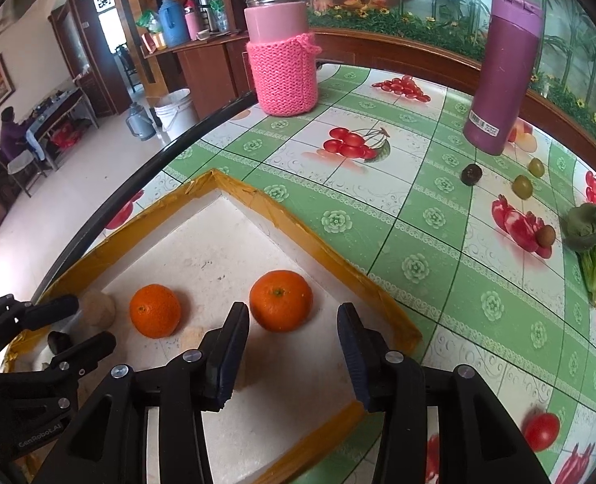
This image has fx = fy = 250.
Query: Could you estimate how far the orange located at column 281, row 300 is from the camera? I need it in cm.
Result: About 12.6 cm.
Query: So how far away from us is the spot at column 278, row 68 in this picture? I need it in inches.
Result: About 8.8 in.
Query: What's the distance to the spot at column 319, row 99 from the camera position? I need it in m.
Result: About 0.307 m.
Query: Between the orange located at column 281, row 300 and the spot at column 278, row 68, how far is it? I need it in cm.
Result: About 24.0 cm.
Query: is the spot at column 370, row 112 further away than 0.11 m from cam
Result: Yes.
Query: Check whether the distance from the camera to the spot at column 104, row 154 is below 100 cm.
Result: No.
